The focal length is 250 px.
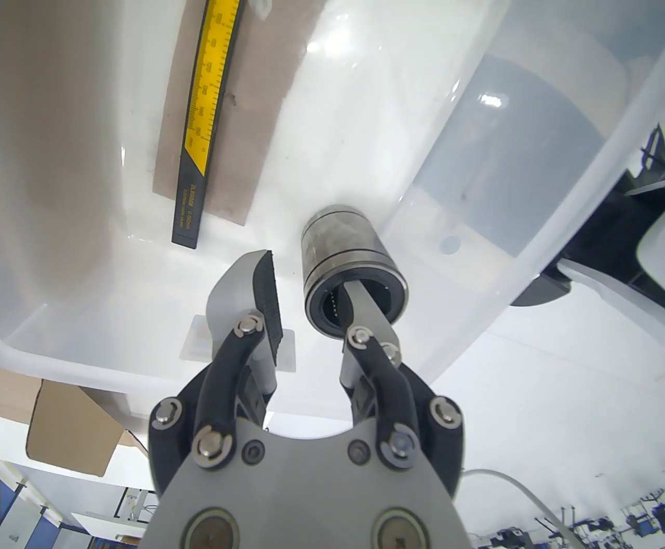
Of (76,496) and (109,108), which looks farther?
(76,496)

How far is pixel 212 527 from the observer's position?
4.6cm

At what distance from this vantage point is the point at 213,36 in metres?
0.106

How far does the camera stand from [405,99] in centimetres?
13.3

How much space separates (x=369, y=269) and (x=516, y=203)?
0.212ft

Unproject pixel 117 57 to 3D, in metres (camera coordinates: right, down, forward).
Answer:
(-0.097, -0.108, 0.109)

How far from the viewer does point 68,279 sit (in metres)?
0.122

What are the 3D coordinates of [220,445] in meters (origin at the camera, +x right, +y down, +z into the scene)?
(-0.023, 0.041, 0.058)

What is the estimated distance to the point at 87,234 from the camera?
0.438 feet

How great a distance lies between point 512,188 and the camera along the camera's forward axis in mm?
100

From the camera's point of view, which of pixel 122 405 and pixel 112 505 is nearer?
pixel 122 405

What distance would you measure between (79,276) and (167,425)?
4.52 inches

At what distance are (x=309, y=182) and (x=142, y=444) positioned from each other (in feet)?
1.265

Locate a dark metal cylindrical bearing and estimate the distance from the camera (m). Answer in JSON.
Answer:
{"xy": [354, 260], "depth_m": 0.115}

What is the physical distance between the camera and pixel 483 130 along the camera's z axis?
11.8 centimetres

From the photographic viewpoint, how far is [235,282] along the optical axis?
10.9cm

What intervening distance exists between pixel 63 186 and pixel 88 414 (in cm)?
19.7

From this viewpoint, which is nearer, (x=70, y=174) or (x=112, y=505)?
(x=70, y=174)
